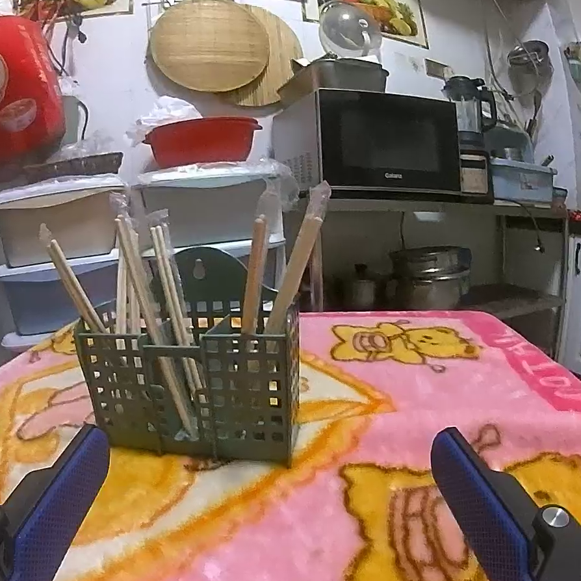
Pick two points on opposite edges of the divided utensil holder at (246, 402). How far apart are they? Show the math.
Actual size ≈ 17.4 cm
Edges: (181, 453), (194, 248)
Size in pixels = √((194 - 181)² + (453 - 248)²) = 205 px
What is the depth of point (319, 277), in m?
0.920
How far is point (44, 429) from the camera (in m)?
0.347
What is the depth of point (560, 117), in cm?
134.1
